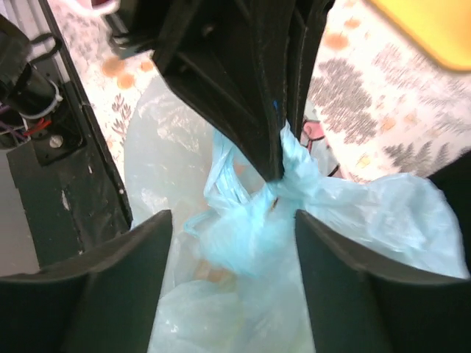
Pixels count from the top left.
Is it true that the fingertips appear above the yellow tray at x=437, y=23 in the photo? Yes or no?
No
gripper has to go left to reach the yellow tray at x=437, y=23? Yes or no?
No
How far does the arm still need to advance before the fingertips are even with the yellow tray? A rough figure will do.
Approx. 33 centimetres
